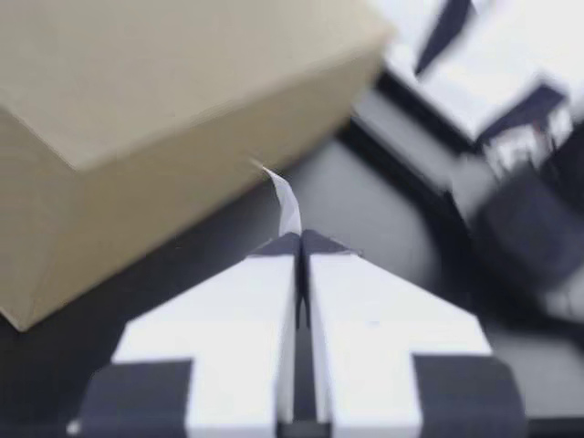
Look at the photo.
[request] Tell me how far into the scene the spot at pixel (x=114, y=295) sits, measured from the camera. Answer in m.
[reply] 0.353
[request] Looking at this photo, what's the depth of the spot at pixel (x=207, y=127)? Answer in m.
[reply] 0.318
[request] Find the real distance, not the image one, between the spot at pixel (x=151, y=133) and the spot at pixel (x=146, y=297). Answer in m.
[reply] 0.131
